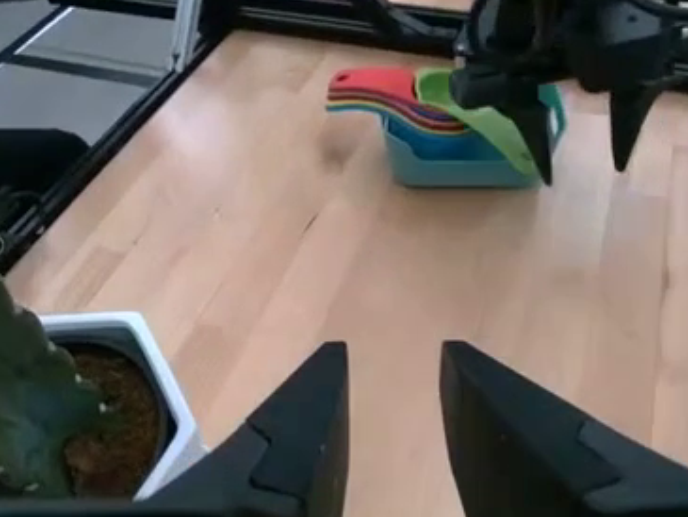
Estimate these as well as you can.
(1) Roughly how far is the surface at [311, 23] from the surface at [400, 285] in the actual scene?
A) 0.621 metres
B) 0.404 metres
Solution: B)
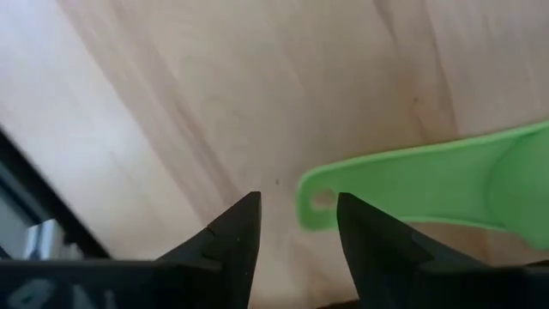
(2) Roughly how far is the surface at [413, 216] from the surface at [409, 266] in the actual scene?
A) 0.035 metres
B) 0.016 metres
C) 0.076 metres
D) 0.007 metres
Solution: C)
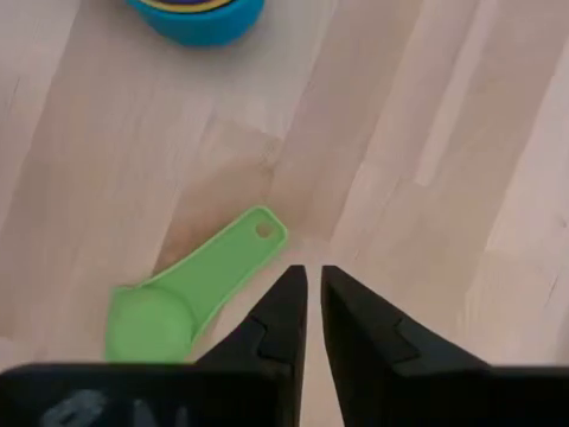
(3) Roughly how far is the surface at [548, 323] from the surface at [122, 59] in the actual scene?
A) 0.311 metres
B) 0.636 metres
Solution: A)
